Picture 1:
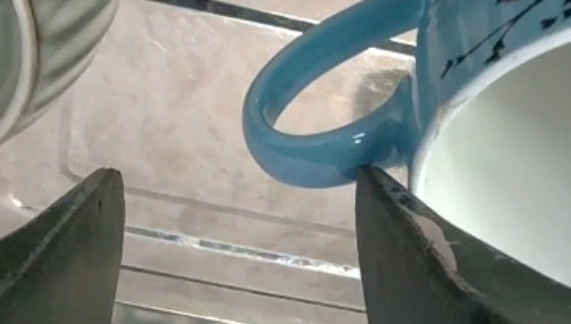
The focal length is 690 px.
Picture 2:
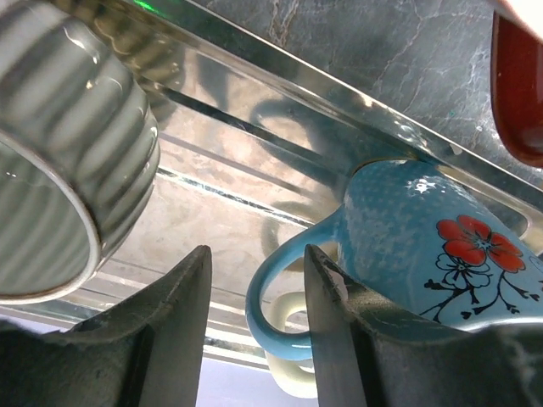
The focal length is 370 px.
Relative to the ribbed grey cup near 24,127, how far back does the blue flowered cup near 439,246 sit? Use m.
I'd say 0.036 m.
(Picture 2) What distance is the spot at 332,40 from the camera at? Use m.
0.149 m.
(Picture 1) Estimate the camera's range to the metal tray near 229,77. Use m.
The depth is 0.235 m.
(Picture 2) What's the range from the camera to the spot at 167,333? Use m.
It's 0.075 m away.
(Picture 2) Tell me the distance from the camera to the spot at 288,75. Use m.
0.158 m.
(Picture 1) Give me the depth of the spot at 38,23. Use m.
Around 0.135 m.
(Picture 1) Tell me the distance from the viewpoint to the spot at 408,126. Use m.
Estimated at 0.137 m.
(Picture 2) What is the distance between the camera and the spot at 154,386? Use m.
I'd say 0.066 m.
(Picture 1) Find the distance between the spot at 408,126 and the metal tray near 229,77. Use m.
I get 0.109 m.
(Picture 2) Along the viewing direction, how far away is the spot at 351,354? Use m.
It's 0.069 m away.
